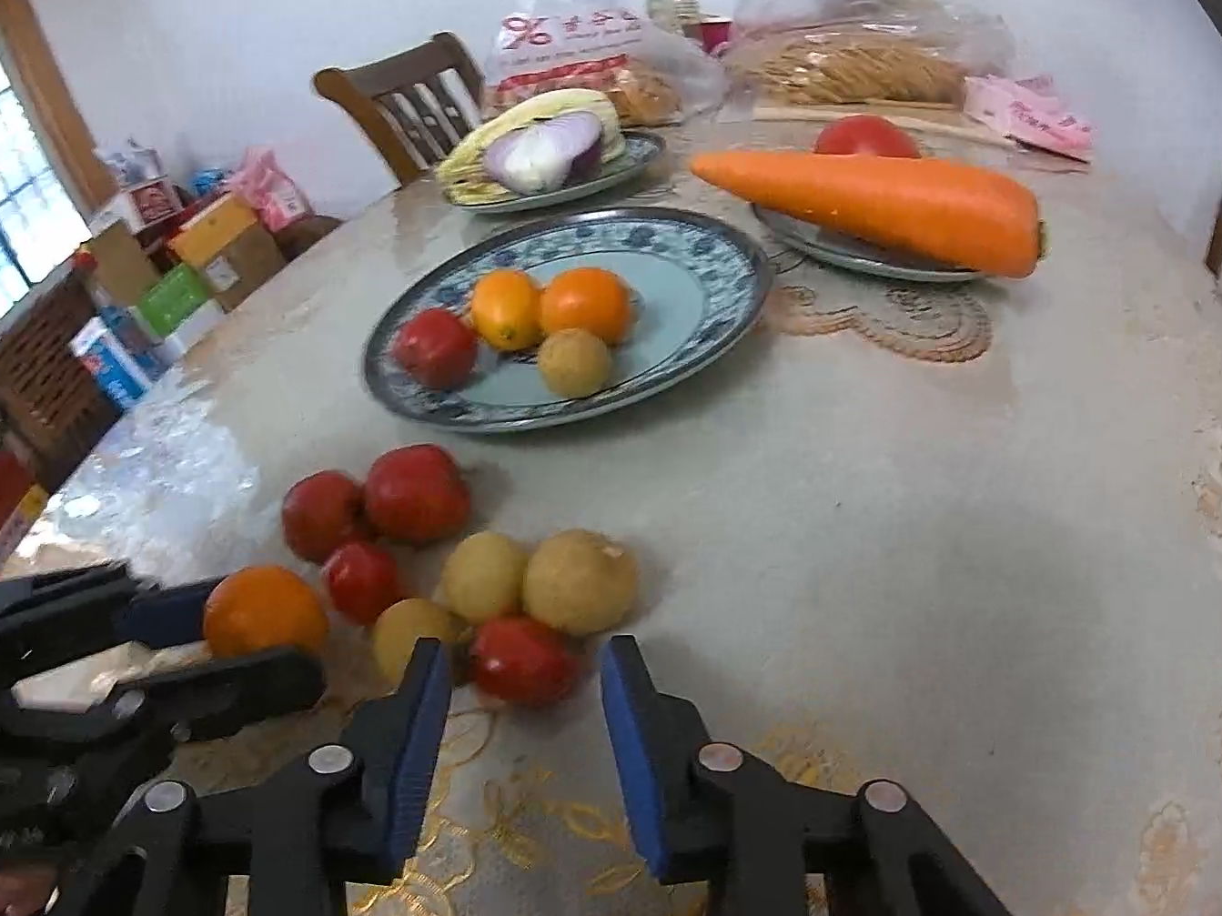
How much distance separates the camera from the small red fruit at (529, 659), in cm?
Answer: 12.0 centimeters
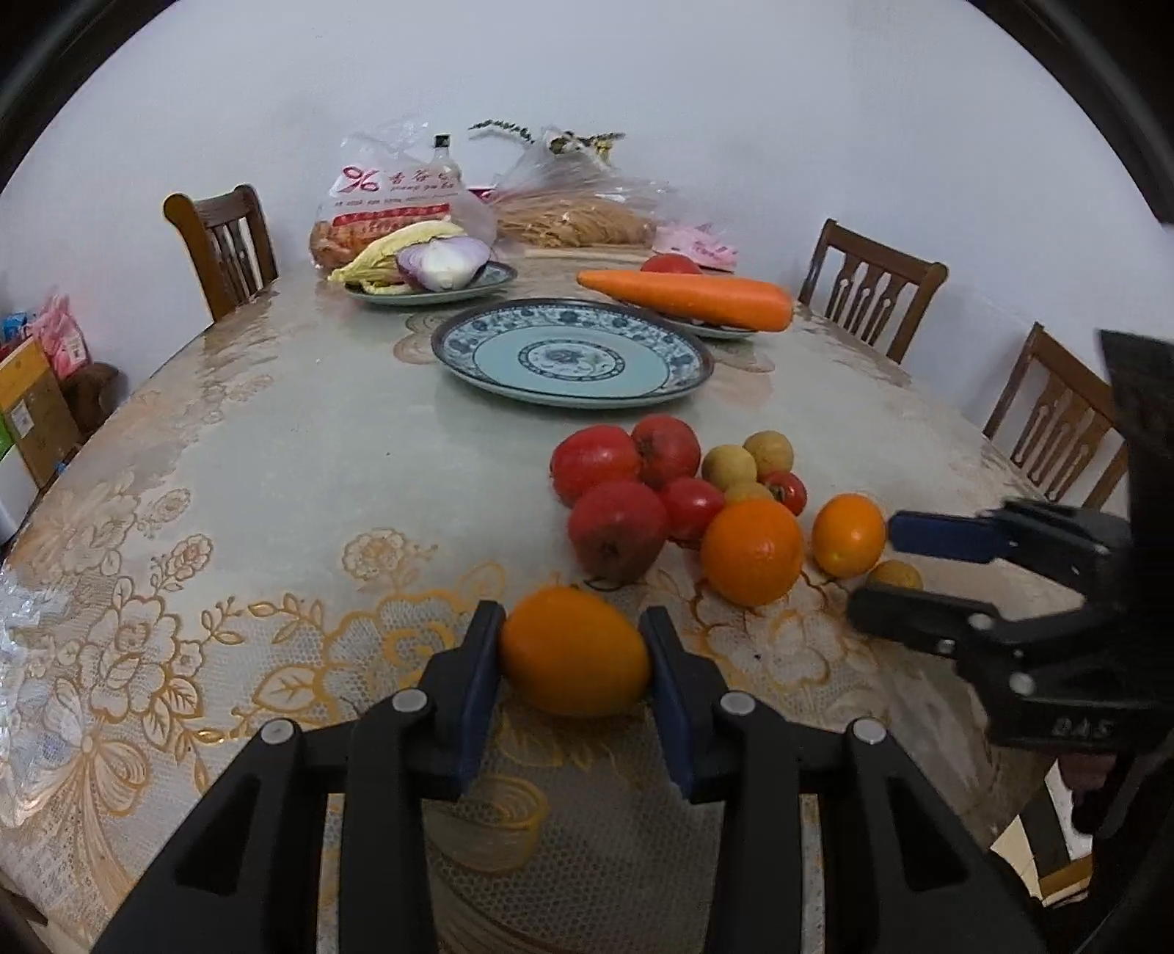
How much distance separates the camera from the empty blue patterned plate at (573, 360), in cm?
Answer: 27.6 centimeters
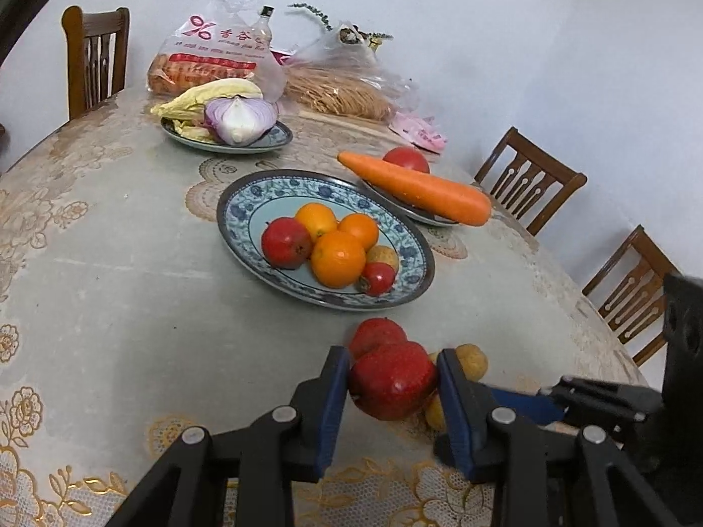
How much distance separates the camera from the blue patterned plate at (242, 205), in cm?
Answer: 21.6 centimeters
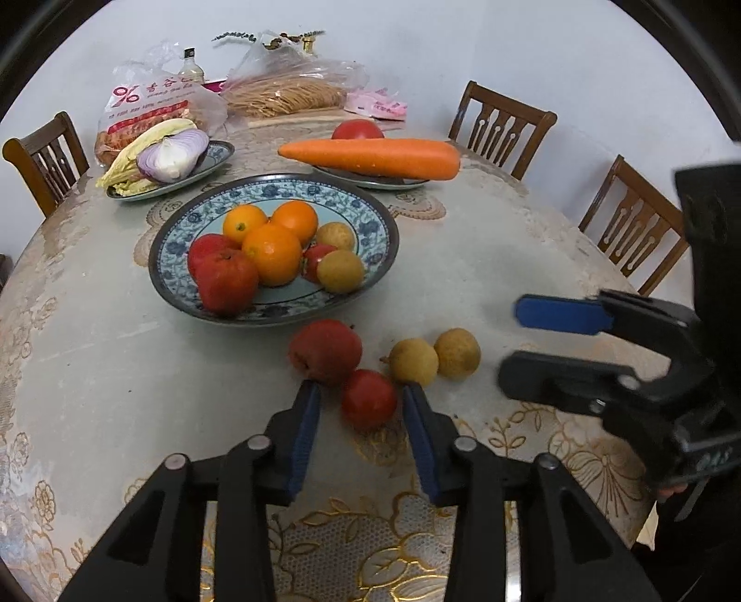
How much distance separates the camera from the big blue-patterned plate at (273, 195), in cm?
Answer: 23.0 centimeters
